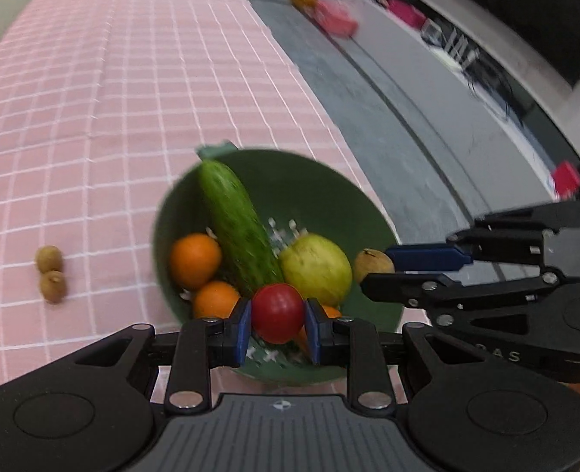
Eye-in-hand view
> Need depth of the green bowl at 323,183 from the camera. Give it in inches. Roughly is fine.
11
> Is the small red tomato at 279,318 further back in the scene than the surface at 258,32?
No.
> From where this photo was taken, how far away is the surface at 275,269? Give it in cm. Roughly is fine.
24
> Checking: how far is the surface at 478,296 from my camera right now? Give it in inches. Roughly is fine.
5
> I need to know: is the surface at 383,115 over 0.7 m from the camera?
Yes.
